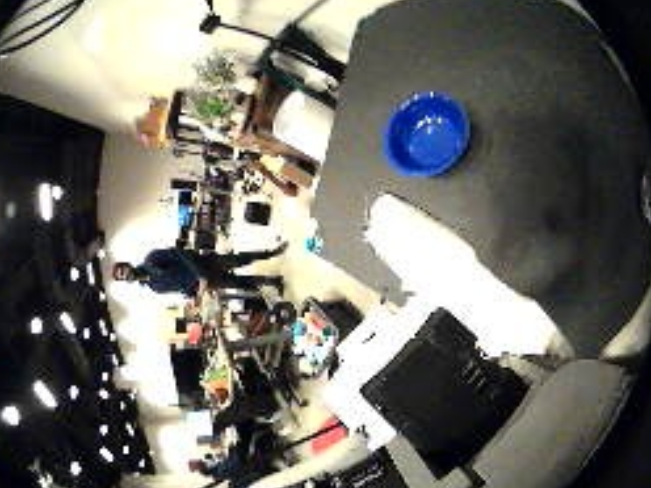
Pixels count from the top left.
Q1. Estimate the distance between the camera and the surface at (x=132, y=324).
A1. approx. 13.4 ft

Q2. Verify: the surface at (x=279, y=242) has smaller depth from the camera than the surface at (x=158, y=205). (yes/no)
A2. yes

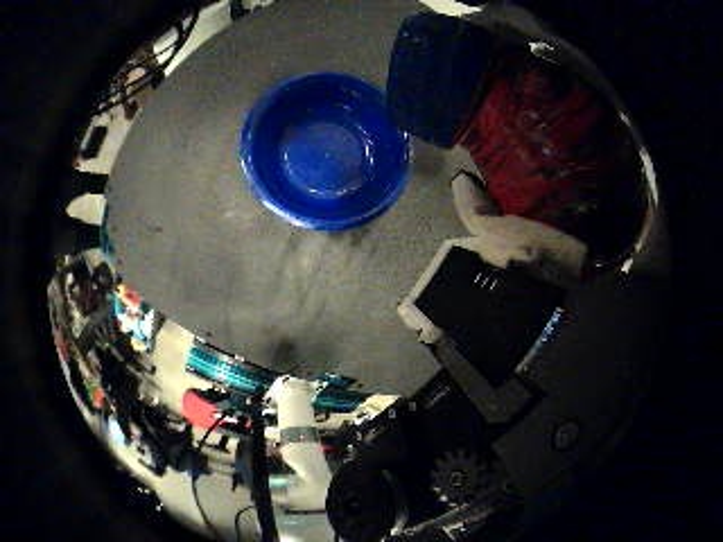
Q3. Estimate the distance between the camera and the surface at (x=378, y=123).
A3. approx. 0.5 ft

Q4. Verify: the surface at (x=419, y=355) has smaller depth from the camera than the surface at (x=373, y=202). (yes/no)
A4. no

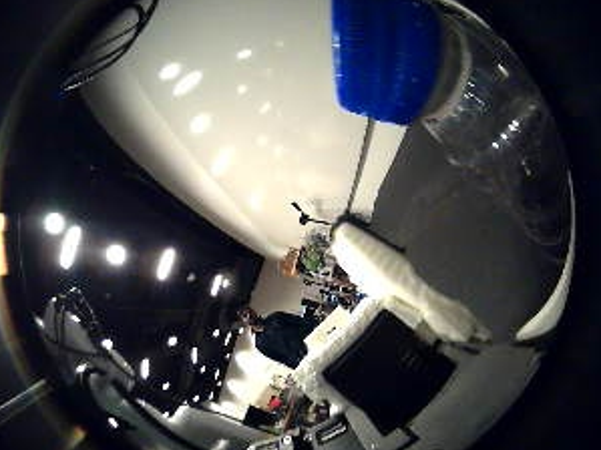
Q5. Estimate the distance between the camera and the surface at (x=187, y=145).
A5. approx. 3.2 ft

Q6. Verify: the surface at (x=183, y=191) has smaller depth from the camera than the surface at (x=262, y=360). (yes/no)
A6. yes

